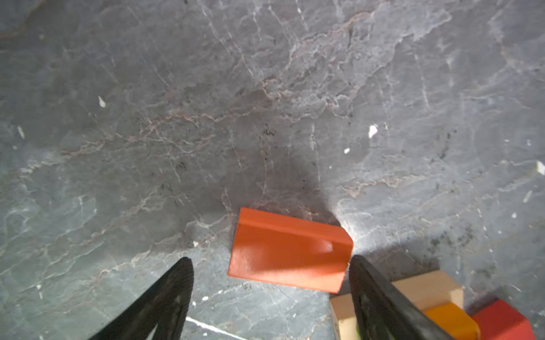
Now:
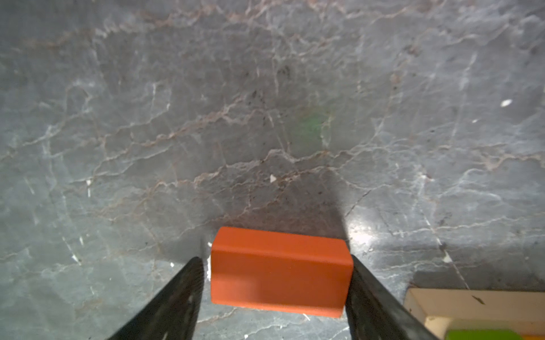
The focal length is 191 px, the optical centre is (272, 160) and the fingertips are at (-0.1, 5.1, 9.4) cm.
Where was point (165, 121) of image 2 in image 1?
[95, 222]
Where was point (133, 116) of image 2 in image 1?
[67, 225]
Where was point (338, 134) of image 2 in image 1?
[235, 199]
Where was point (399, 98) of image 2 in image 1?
[271, 164]
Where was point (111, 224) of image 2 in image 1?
[66, 317]
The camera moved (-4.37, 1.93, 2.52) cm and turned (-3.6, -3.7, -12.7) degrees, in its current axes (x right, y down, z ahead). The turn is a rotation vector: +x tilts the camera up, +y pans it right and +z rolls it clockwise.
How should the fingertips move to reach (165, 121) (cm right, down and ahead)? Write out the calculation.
In image 1: (95, 222)
Lens distortion: small
Corrected for the turn = (95, 222) rotated by (3.6, 3.7, 12.7) degrees = (111, 170)
Disparity in x = 111 - 165 = -54 px
Pixels from centre = 111 - 272 = -161 px
Depth = (focal length * move right - pixels from centre * move ahead) / disparity = (191 * (-4.37) - (-161) * 2.52) / (-54) = (-834.67 - (-405.72)) / (-54) = -428.95 / (-54) = 7.9 cm
Right of the camera = (x - centre x) * depth / focal length = (165 - 272) * 7.9 / 191 = -4.4 cm
Down from the camera = (y - centre y) * depth / focal length = (121 - 160) * 7.9 / 191 = -1.6 cm
From the fingertips = (right, down, depth) - fingertips = (-4.4, -1.6, 7.9) - (-0.1, 5.1, 9.4) = (-4.3, -6.7, -1.5) cm
Between the fingers? no
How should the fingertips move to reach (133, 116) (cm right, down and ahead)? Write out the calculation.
In image 1: (67, 225)
Lens distortion: small, but non-square pixels can throw off triangulation
Estimated depth: about 8.2 cm
Right of the camera: about -5.9 cm
Down from the camera: about -1.7 cm
From the fingertips = (right, down, depth) - fingertips = (-5.9, -1.7, 8.2) - (-0.1, 5.1, 9.4) = (-5.8, -6.8, -1.2) cm
Between the fingers? no
